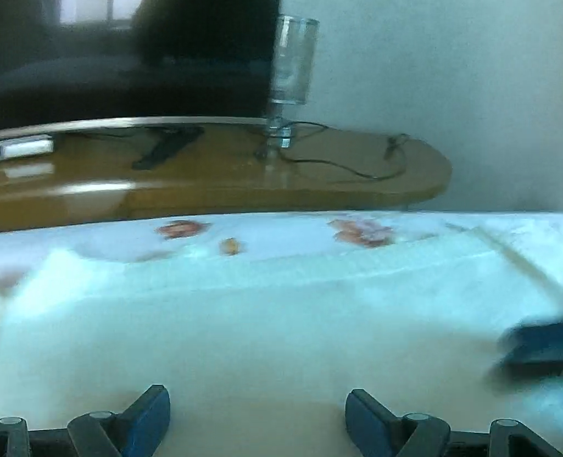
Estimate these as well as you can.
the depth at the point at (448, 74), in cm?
Depth: 107.3 cm.
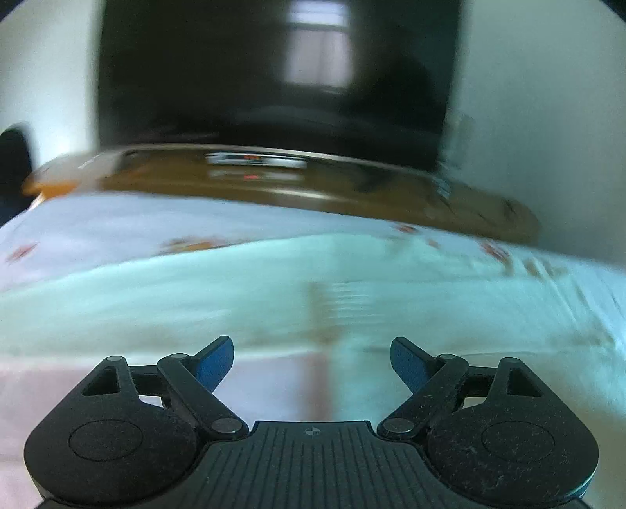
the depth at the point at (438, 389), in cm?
Depth: 7.7 cm.
